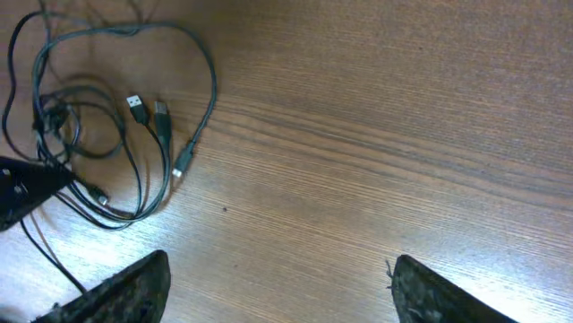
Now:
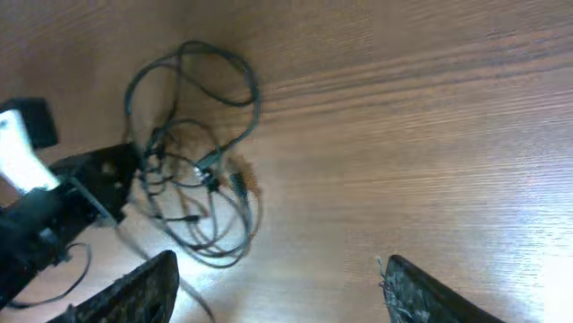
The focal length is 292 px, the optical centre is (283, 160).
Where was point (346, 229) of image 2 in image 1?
[300, 278]
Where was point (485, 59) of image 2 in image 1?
[486, 172]
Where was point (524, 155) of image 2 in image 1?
[485, 268]
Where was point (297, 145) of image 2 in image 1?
[281, 180]
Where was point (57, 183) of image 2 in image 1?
out of view
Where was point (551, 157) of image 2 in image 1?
[505, 278]
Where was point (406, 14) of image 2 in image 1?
[434, 101]
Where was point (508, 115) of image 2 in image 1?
[486, 229]
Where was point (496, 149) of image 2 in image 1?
[464, 254]
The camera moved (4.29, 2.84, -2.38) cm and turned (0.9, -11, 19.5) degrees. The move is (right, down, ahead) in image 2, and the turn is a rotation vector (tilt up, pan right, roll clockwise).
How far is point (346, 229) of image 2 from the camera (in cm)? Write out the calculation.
Same point in image 1: (300, 278)
Lens distortion: small
Corrected for the turn = (300, 278) rotated by (-0.9, 11, -19.5) degrees = (399, 266)
Disparity in x = 399 - 346 = 53 px
Pixels from centre = 399 - 283 = 116 px
Depth = (focal length * move right - pixels from centre * move ahead) / disparity = (292 * 4.29 - 116 * (-2.38)) / 53 = (1252.68 - (-276.08)) / 53 = 1528.76 / 53 = 28.8 cm
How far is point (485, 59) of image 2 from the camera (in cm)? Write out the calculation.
Same point in image 1: (486, 172)
Lens distortion: small
Corrected for the turn = (486, 172) rotated by (-0.9, 11, -19.5) degrees = (573, 88)
Disparity in x = 573 - 485 = 88 px
Pixels from centre = 573 - 283 = 290 px
Depth = (focal length * move right - pixels from centre * move ahead) / disparity = (292 * 4.29 - 290 * (-2.38)) / 88 = (1252.68 - (-690.2)) / 88 = 1942.88 / 88 = 22.1 cm
